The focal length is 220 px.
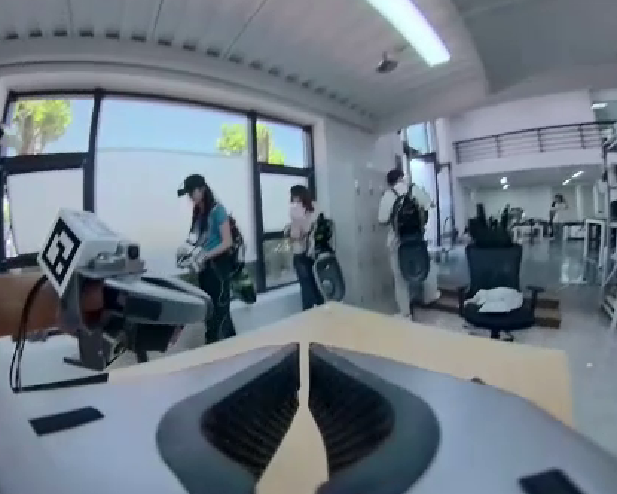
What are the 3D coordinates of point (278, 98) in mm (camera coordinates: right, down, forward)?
(-340, -1701, 2273)

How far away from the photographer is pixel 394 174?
87.77 inches

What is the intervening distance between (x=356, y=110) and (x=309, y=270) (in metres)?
2.491

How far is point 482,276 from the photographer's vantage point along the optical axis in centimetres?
171.0

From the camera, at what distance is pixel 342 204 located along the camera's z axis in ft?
8.964

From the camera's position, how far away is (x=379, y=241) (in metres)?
2.908

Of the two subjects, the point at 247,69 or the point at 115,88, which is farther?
the point at 247,69

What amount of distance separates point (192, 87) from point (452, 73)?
2926 mm

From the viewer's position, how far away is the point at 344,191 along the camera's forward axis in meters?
2.684

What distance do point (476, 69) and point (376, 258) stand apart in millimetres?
2509

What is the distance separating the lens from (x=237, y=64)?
1.830 m

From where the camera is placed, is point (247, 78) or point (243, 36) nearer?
point (243, 36)

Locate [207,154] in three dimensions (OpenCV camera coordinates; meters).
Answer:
(-1.098, -1.002, 2.196)

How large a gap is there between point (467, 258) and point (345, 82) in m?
2.406

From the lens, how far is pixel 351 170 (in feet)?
8.333

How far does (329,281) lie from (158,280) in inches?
86.90

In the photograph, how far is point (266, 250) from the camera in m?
2.717

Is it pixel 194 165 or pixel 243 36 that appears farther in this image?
pixel 194 165

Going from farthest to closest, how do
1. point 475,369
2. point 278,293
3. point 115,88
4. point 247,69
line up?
point 278,293 → point 247,69 → point 115,88 → point 475,369

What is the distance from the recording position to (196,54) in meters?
1.564

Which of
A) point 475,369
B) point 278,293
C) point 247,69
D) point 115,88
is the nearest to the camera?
point 475,369

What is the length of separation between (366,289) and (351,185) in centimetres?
131.5

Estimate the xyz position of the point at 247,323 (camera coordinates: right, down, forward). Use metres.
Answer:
(-0.648, 0.824, 2.310)
